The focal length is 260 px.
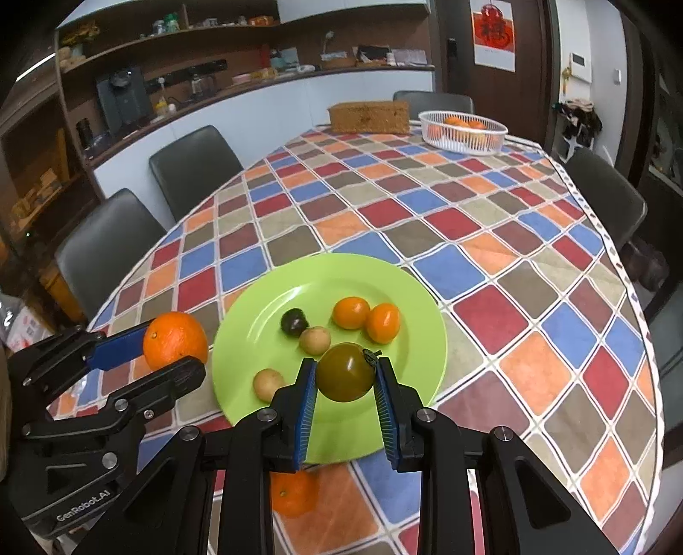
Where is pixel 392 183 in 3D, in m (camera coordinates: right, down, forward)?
(0.087, -0.205, 0.452)

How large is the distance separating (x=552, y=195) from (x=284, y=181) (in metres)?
0.586

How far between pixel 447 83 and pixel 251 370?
88.10 inches

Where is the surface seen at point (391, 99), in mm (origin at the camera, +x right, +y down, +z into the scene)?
(305, -1297, 1382)

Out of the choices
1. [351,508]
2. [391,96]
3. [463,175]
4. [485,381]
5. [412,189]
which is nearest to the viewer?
[351,508]

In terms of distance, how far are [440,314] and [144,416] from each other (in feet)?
0.756

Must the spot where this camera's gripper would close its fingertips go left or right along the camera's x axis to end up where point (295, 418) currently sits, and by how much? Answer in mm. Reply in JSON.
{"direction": "left", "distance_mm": 17}

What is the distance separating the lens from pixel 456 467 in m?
0.053

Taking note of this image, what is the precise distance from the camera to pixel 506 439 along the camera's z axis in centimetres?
6.0

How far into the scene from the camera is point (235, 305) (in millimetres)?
267

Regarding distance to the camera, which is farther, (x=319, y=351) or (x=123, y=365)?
(x=123, y=365)

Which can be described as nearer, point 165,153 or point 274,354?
point 274,354

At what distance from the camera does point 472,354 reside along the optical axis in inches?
8.65

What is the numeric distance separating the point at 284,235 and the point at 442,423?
35.2 centimetres

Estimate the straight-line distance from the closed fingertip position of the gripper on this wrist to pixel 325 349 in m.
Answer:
0.096

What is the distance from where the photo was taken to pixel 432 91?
1246 millimetres

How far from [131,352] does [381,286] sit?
228 millimetres

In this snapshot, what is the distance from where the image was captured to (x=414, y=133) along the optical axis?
0.689 m

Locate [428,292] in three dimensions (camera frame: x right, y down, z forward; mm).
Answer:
(81, -2, 247)

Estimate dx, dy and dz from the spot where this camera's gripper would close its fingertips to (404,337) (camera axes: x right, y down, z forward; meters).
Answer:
(0.052, 0.002, 0.101)

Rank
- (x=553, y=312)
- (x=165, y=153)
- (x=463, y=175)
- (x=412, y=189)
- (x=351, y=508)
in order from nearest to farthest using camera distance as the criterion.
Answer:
(x=351, y=508), (x=553, y=312), (x=412, y=189), (x=463, y=175), (x=165, y=153)

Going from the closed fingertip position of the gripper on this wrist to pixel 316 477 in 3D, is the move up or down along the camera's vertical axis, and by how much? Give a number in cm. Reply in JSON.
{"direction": "down", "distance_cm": 10.4}

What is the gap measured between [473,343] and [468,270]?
0.325ft

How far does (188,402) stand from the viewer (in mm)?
215

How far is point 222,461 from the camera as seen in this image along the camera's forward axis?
6.1 cm

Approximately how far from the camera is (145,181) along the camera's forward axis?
71.8cm
